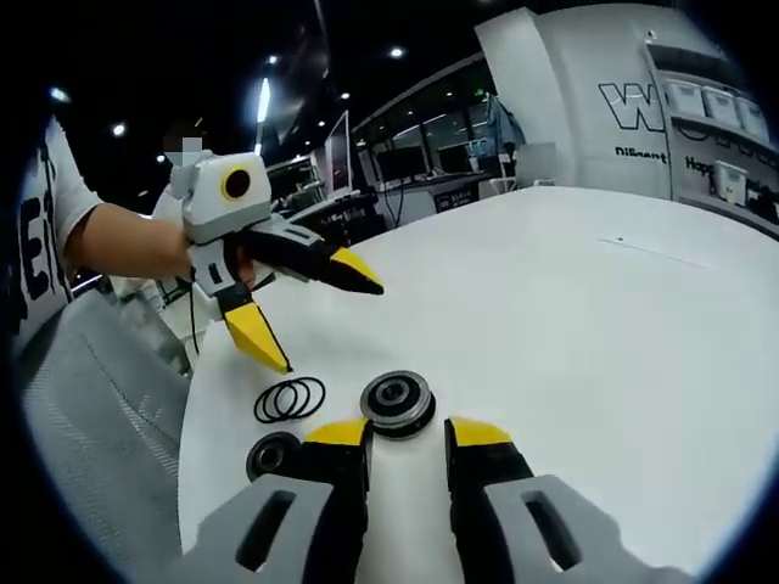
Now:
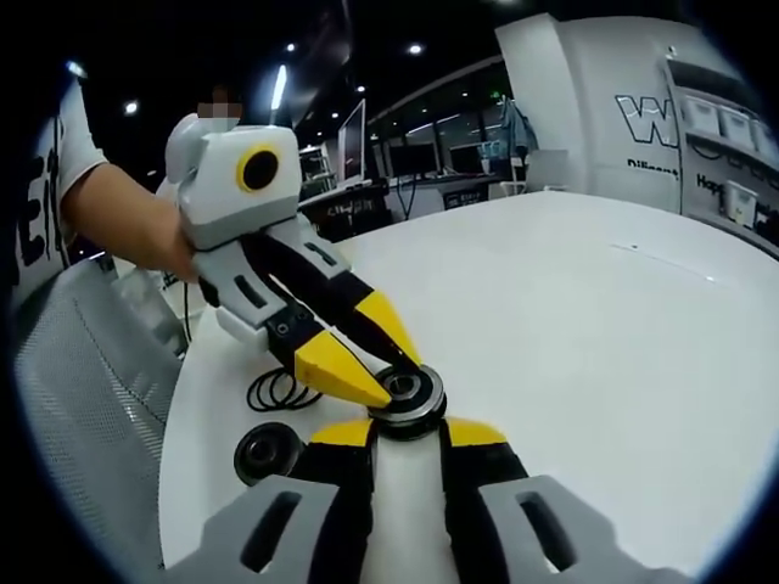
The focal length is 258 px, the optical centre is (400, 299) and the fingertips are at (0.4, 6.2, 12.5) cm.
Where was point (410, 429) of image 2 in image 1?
[403, 430]
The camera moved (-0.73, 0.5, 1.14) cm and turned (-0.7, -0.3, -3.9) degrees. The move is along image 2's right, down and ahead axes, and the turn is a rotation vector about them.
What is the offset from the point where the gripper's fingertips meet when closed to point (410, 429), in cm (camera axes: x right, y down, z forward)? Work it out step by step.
Match in image 1: (403, 430)
Lens distortion: too large to triangulate
Estimated depth ≈ 11.4 cm
Right of the camera ≈ 0.5 cm
Down from the camera ≈ 6.3 cm
From the fingertips = (right, down, depth) - fingertips = (0.5, 6.3, 11.4) - (0.4, 6.2, 12.5) = (0.1, 0.1, -1.1) cm
If I closed now, would that point be between the fingertips? yes
